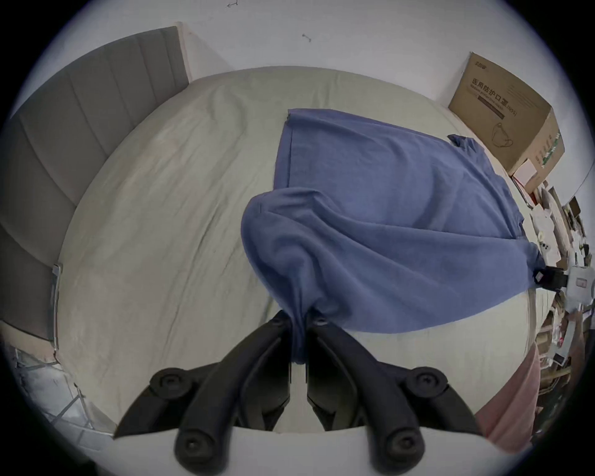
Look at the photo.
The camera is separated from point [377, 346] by 12 centimeters.
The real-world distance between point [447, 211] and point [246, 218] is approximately 24 centimeters.
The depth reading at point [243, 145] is 22 centimeters.
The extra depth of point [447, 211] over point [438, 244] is 2 centimeters.
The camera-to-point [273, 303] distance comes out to 13 centimeters.
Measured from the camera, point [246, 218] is 16 centimeters away.
